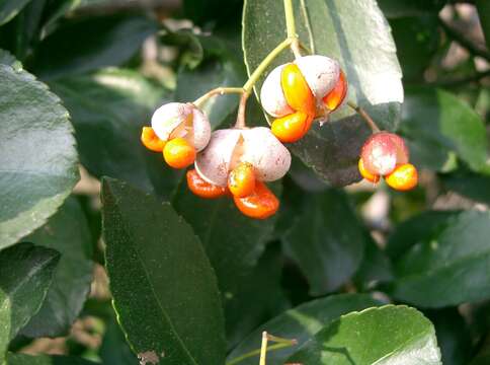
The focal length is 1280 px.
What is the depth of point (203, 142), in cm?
15.1
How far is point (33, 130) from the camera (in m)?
0.150
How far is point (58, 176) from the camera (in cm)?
14.8
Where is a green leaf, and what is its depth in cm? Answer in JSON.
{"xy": [67, 271], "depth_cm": 17.6}
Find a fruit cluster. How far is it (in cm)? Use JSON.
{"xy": [264, 145], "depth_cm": 15.0}
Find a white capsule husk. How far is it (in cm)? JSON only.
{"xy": [243, 152], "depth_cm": 15.1}
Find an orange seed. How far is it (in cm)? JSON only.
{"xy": [258, 203], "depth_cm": 15.3}
